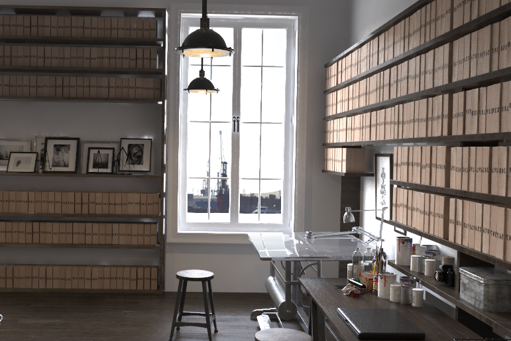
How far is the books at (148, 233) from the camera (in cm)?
636.2
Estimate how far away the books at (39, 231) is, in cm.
633.6
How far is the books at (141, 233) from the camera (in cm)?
636.1
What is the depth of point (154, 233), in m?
6.327
